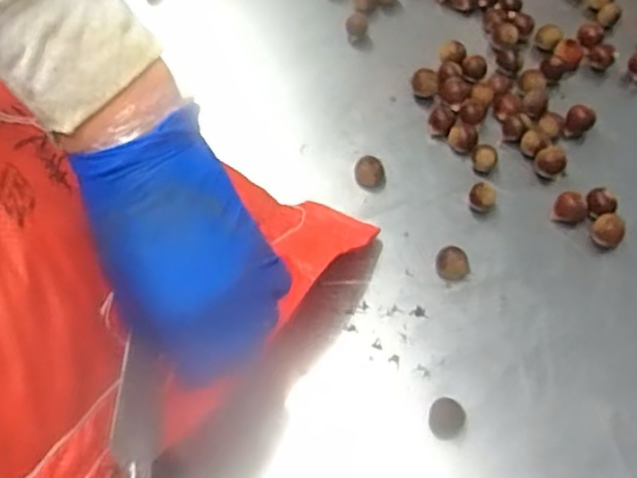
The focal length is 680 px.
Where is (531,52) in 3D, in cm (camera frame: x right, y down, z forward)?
(19.4, -16.9, 61.7)

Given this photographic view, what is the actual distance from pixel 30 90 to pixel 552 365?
0.362 metres

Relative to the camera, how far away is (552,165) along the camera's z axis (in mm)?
528

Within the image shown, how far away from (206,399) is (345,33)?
0.368m

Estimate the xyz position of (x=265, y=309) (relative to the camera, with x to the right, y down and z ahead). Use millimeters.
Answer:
(-26, 35, 337)

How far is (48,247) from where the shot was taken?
338 mm

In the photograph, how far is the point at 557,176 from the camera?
1.755 feet

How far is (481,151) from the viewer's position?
20.87 inches

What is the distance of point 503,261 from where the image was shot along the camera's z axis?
504 mm

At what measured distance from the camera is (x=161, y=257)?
0.995 ft

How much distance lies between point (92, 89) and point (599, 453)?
1.203 feet

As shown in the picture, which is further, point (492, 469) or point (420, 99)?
point (420, 99)

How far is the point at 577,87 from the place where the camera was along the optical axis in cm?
59.0

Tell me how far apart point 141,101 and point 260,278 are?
0.324 feet

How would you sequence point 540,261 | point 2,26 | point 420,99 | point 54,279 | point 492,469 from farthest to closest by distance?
point 420,99 → point 540,261 → point 492,469 → point 54,279 → point 2,26

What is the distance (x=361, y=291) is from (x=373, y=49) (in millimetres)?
242

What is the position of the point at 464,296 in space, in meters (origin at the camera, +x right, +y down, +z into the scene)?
(0.105, 0.041, 0.486)

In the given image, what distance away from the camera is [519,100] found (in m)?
0.567

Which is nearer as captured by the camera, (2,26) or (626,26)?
(2,26)

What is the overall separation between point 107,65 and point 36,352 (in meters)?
0.137

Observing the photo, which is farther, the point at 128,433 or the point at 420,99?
the point at 420,99

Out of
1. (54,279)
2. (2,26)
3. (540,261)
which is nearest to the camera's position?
(2,26)

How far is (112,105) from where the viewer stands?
0.940 ft
